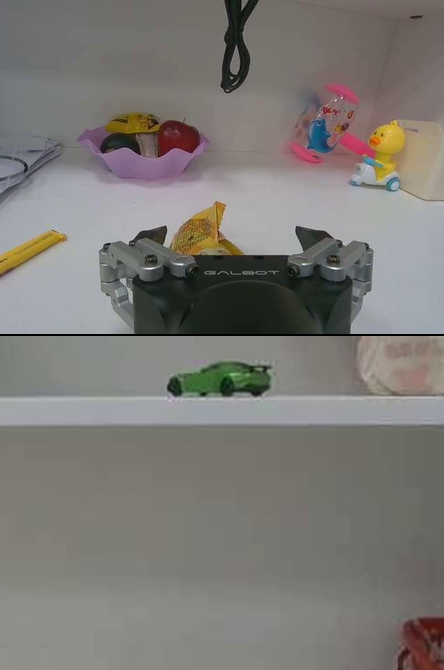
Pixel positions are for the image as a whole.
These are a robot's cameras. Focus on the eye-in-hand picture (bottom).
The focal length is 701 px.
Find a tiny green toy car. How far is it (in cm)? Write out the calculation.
Position in the image: (220, 377)
Opposite edges: (169, 379), (272, 379)
Apparent span = 272 - 169 = 103 px
True span: about 7.8 cm
Distance = focal length * true span / apparent span = 701 * 7.8 / 103 = 53.1 cm
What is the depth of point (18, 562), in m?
0.750
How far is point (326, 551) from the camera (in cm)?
72.3
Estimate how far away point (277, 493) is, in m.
0.713
